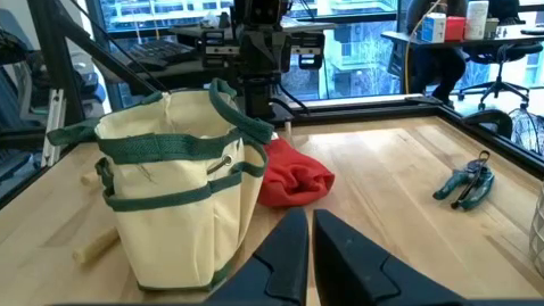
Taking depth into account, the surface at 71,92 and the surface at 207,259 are 0.548 m apart.
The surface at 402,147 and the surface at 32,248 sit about 0.521 m from each other.
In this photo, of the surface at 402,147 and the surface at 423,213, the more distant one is the surface at 402,147.
